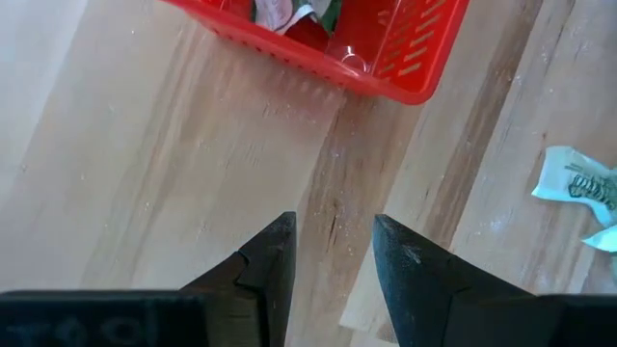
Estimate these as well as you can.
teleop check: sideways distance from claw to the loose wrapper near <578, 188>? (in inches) 5.5 in to the right
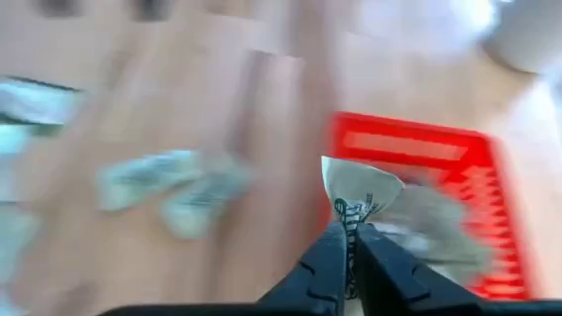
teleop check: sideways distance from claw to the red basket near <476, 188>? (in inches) 3.6 in to the right
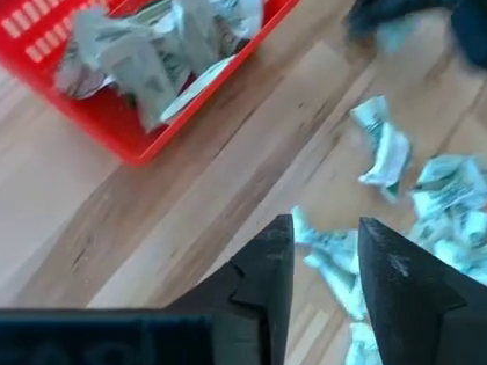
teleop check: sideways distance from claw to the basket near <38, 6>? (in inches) 6.1 in to the left
